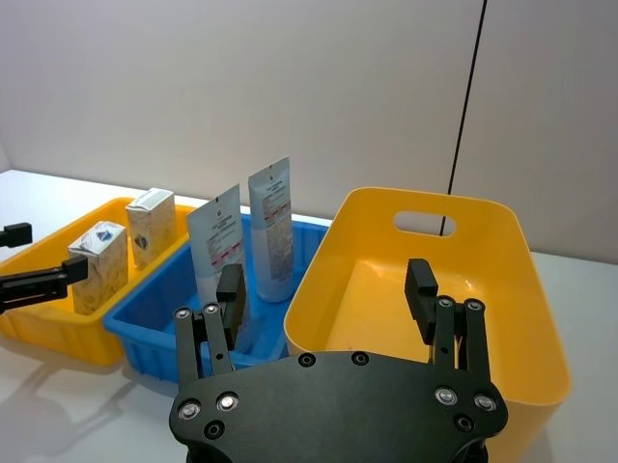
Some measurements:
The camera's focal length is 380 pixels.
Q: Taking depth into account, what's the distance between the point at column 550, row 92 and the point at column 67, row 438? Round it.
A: About 67 cm apart.
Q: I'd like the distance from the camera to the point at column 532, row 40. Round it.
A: I'd estimate 48 cm.
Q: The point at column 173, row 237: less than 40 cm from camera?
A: Nope
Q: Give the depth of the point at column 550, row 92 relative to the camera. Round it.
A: I'd say 50 cm.
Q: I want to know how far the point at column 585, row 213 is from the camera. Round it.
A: It's 56 cm away.
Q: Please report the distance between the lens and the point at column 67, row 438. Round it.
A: Estimated at 33 cm.
